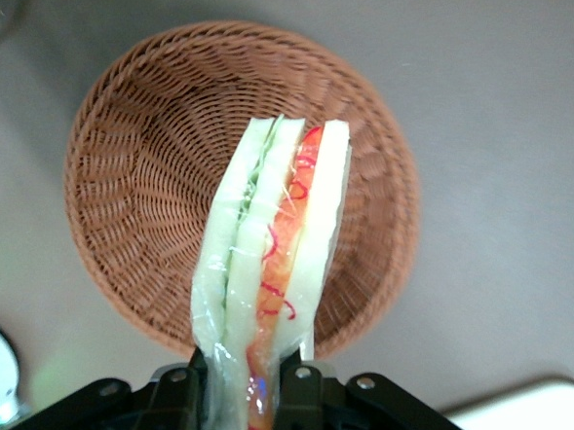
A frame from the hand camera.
1. In terms of distance from the camera, does point x=25, y=190 exceed point x=316, y=252? (Y/N)
Y.
2. Tell me the distance from the viewpoint to point x=561, y=35. (in m)
0.28
3. Length of the straight line joining point x=539, y=225 and the sandwich seen at x=271, y=273 in m?
0.29
4. What distance separates point x=74, y=42 from point x=561, y=35 in m?
0.40
